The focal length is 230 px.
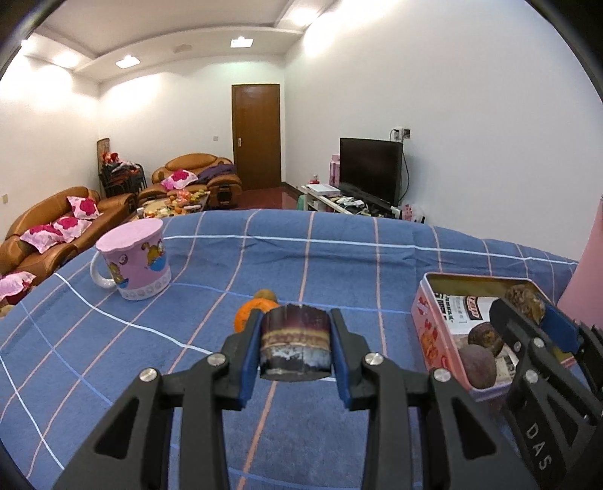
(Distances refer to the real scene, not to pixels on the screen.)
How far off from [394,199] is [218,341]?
1511mm

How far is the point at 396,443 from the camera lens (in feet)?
0.13

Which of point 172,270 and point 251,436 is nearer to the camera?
point 251,436

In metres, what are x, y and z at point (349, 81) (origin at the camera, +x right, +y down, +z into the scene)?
(0.547, -1.757, 1.763)

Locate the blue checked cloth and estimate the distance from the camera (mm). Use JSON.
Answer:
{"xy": [339, 264], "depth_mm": 283}

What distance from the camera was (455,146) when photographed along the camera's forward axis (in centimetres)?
97.9

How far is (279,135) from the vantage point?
3.94m

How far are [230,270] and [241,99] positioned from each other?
432.0 cm

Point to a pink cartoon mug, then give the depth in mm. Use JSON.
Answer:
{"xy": [134, 260], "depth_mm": 226}

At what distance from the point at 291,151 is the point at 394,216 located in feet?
9.71

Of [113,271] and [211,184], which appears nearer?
[113,271]

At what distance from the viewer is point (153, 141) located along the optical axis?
10.388 feet

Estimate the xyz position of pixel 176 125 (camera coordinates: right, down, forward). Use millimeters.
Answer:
(-2081, -2342, 3203)

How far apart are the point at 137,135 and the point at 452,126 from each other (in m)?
4.48

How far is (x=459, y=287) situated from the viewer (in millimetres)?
224

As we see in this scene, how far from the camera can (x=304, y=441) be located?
0.12m

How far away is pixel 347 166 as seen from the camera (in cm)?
188.8

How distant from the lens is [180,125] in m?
3.23

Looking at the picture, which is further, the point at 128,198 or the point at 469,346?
the point at 128,198
